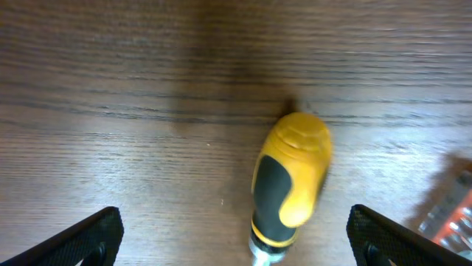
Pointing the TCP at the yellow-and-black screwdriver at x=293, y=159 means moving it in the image up.
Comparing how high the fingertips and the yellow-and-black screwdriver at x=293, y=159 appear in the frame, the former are lower.
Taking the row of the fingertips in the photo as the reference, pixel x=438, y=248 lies below it.
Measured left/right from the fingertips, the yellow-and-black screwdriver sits 0.022 m right.
